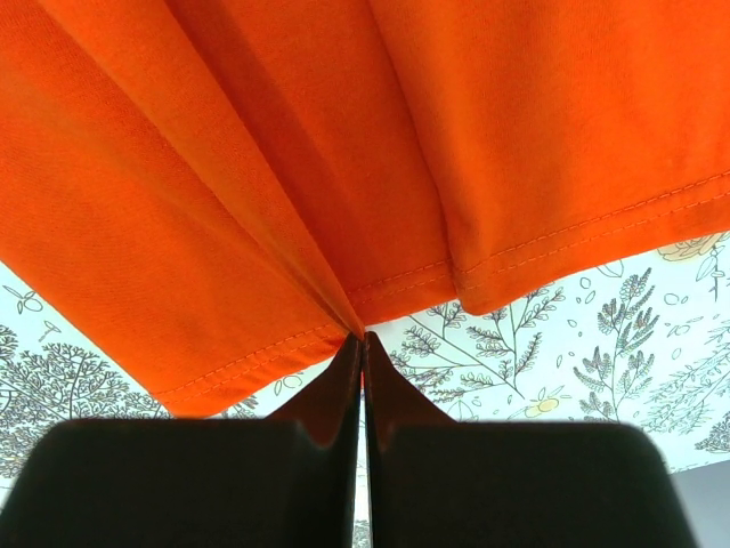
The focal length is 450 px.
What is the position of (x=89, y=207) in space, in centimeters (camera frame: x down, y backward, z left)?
(-2.0, -12.5, 7.8)

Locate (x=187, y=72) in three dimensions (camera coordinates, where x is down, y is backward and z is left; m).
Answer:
(-0.045, -0.097, 0.039)

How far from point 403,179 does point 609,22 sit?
0.210 feet

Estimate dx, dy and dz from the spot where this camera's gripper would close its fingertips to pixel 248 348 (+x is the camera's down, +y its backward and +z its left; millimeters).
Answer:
(6, -10, 40)

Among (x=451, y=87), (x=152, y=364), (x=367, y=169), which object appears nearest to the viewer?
(x=451, y=87)

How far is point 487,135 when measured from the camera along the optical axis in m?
0.12

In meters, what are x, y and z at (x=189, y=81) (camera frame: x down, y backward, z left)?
(-0.044, -0.098, 0.039)

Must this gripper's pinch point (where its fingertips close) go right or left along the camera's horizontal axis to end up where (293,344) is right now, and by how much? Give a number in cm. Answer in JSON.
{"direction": "left", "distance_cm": 2.4}

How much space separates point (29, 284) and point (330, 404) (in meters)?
0.11

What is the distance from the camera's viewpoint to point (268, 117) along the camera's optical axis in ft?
0.39

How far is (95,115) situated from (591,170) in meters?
0.14

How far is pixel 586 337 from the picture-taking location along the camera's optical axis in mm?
190

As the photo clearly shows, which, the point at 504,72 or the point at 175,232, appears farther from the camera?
the point at 175,232

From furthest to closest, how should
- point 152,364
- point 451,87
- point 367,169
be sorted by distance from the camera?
point 152,364 → point 367,169 → point 451,87

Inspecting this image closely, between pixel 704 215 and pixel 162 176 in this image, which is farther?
pixel 704 215

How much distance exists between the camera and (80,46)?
100mm

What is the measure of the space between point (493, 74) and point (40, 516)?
4.70 inches

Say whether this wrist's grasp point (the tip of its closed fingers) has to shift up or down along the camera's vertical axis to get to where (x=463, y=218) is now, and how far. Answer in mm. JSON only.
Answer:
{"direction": "up", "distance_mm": 37}

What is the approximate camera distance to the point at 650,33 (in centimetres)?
11.1

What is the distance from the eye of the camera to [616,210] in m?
0.14

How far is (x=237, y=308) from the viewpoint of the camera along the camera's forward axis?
0.15m

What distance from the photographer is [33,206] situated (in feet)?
0.40

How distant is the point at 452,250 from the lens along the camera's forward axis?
0.14m

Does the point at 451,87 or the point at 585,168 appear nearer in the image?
the point at 451,87

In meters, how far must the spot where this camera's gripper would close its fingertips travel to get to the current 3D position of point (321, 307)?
0.02

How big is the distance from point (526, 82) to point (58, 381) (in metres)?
0.20

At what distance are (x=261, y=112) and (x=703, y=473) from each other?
0.35 metres
